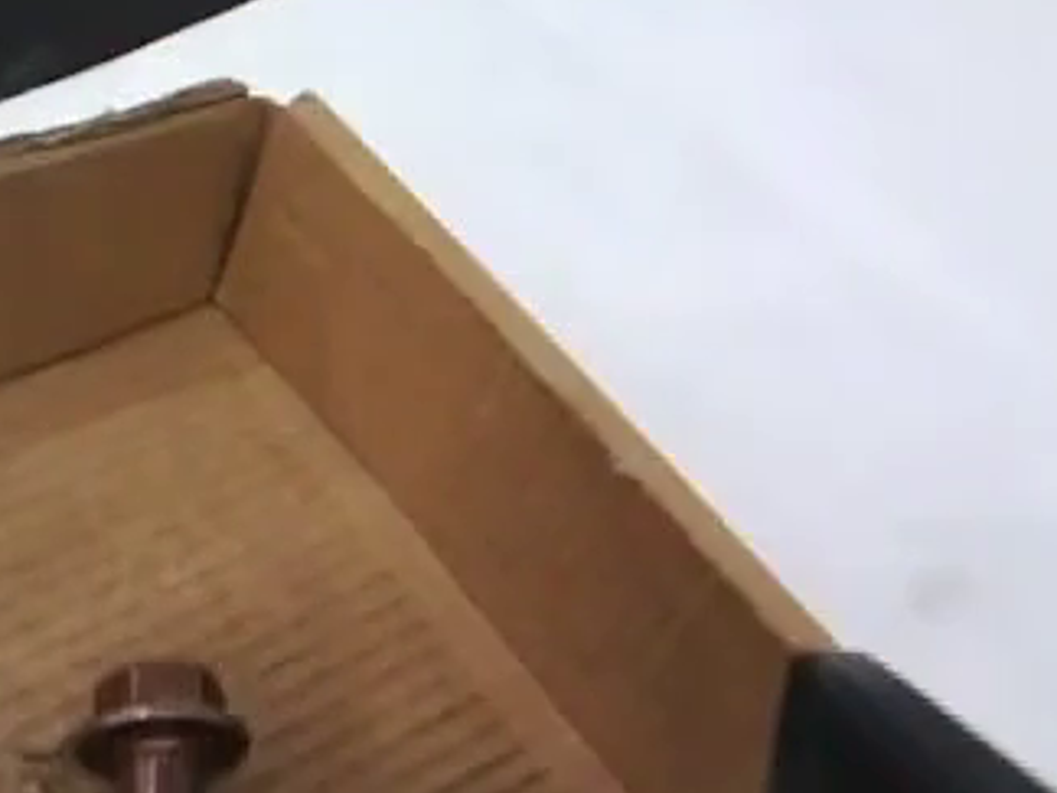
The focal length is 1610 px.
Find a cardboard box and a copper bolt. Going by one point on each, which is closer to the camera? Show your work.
Cardboard box: at (30, 416), depth: about 23.2 cm
Copper bolt: at (161, 735), depth: about 18.8 cm
Comparison: 18.8 < 23.2
Closer to the camera: copper bolt
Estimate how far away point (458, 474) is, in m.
0.215
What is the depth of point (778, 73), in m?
0.328
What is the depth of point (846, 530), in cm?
24.9
